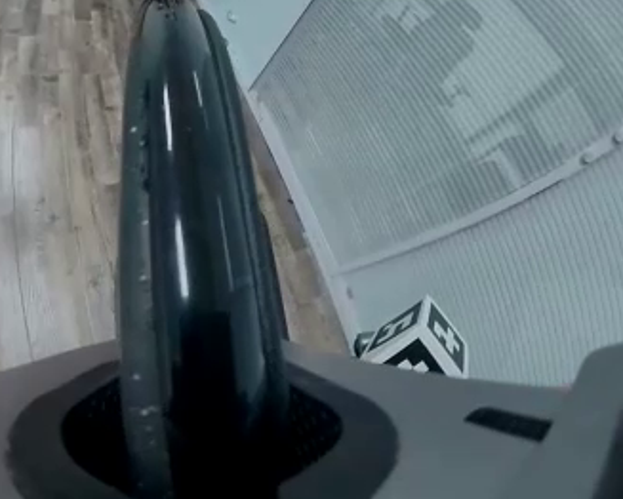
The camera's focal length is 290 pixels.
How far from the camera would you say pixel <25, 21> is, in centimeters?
68 cm

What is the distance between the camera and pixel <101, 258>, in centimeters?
81 cm

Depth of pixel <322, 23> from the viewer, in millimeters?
1103 mm

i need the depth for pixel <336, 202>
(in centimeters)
136 cm

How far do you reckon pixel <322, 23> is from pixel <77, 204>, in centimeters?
131 cm

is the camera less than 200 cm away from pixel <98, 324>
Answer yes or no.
Yes

